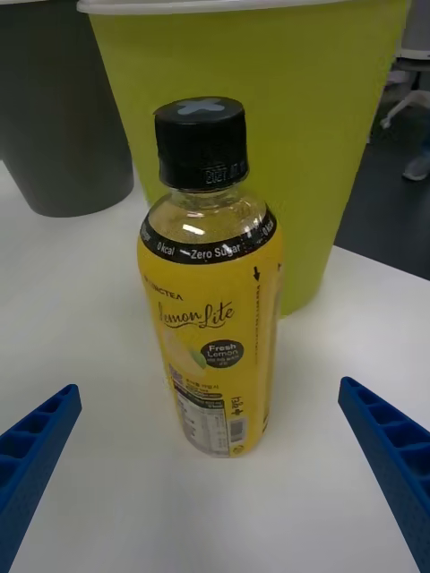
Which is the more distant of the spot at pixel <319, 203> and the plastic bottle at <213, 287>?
spot at pixel <319, 203>
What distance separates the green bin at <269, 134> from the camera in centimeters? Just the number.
19.1
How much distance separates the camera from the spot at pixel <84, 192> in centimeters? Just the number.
45.9
